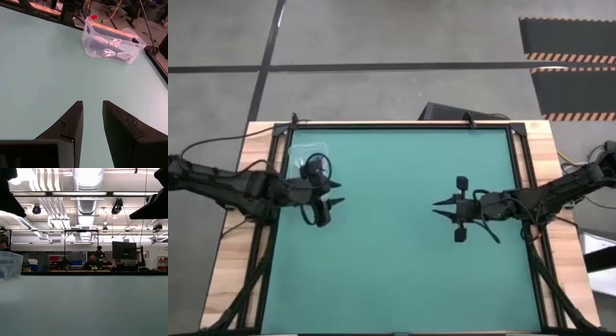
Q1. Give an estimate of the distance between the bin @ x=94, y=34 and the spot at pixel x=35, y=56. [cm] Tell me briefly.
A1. Close to 18.8 centimeters.

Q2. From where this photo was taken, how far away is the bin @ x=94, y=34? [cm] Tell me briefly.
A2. Depth: 45.7 centimeters.

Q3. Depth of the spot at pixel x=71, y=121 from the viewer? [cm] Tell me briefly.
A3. It's roughly 7.3 centimeters from the lens.

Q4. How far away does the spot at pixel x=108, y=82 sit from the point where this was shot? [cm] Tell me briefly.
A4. I'd estimate 41.4 centimeters.

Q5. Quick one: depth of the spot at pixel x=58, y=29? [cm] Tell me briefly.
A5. Estimated at 56.3 centimeters.

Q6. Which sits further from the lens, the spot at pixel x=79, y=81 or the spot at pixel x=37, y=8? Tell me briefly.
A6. The spot at pixel x=37, y=8 is deeper.

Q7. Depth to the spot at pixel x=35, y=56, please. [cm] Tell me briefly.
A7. Roughly 39.0 centimeters from the viewpoint.

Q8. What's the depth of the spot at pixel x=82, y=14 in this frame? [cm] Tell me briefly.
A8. It's about 57.4 centimeters away.

